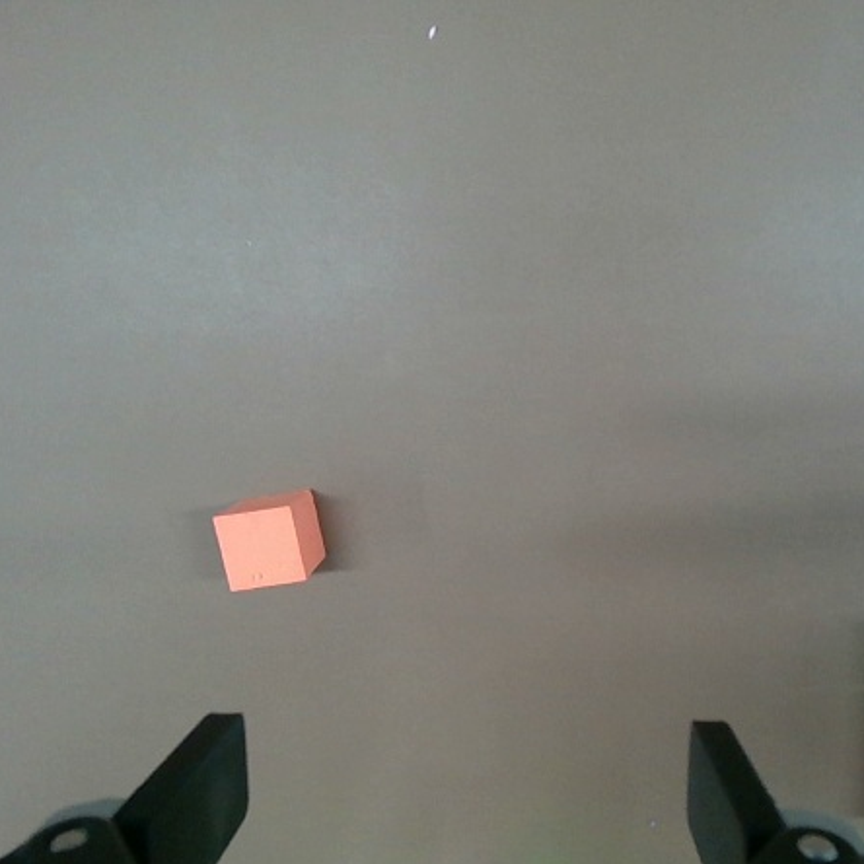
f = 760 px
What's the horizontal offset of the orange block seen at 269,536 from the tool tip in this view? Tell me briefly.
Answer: Should be 17.5 centimetres to the left.
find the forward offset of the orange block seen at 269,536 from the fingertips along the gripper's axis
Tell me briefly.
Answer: About 39.9 centimetres along the axis.
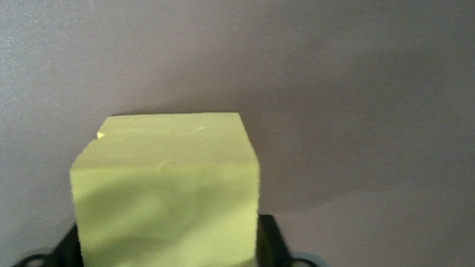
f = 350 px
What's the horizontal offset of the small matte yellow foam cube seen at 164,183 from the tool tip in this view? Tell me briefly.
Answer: Should be 0.1 centimetres to the left.
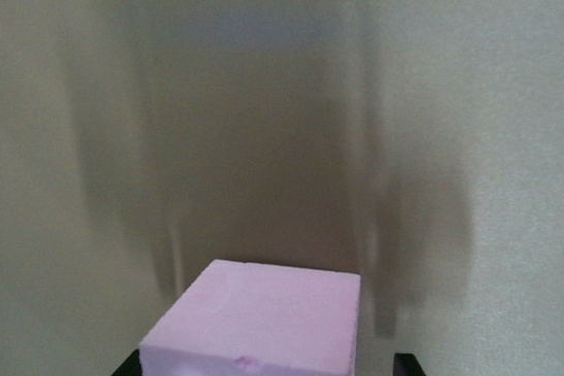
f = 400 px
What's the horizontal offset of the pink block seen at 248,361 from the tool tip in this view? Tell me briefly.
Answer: Should be 0.4 centimetres to the left.
